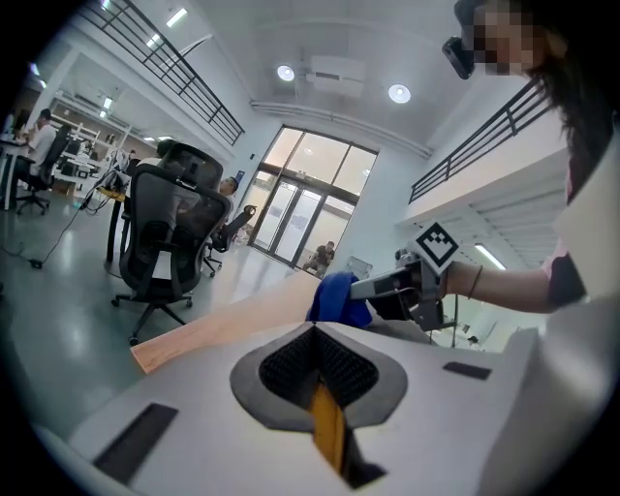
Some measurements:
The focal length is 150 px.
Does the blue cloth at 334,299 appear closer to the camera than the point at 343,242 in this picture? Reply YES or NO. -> YES
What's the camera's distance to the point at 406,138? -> 324 centimetres
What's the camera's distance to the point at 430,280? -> 16 centimetres
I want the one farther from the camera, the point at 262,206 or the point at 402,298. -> the point at 262,206
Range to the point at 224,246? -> 188 centimetres
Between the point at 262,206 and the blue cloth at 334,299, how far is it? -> 493 centimetres
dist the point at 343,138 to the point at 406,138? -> 205 centimetres
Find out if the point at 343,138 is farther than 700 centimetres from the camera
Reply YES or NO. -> NO
